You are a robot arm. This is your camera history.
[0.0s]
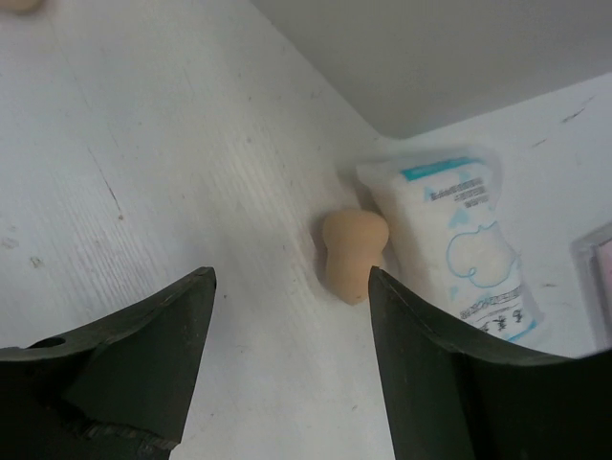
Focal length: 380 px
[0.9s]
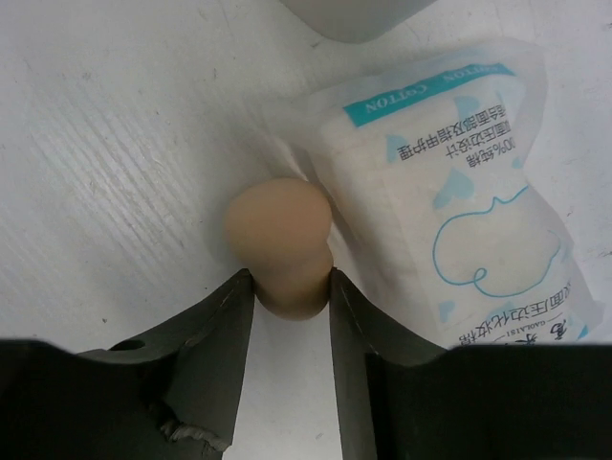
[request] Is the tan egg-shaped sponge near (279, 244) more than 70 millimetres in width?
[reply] No.
